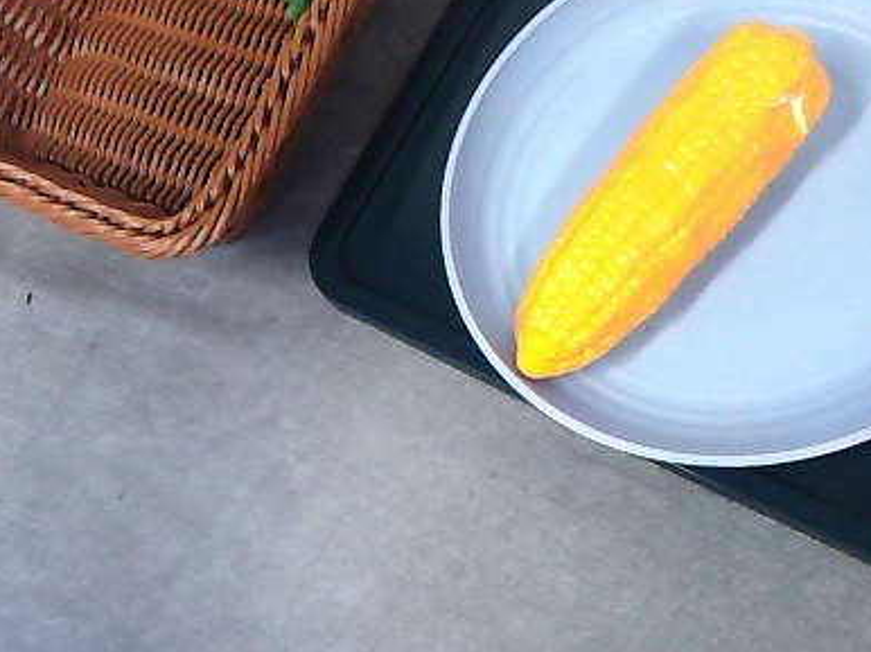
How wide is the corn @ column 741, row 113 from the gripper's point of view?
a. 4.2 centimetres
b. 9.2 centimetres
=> a
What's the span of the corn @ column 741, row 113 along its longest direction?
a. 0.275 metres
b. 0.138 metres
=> b
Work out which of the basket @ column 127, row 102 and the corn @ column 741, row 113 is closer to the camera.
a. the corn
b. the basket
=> a
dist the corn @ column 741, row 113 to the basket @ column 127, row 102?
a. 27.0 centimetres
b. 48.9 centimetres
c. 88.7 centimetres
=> a
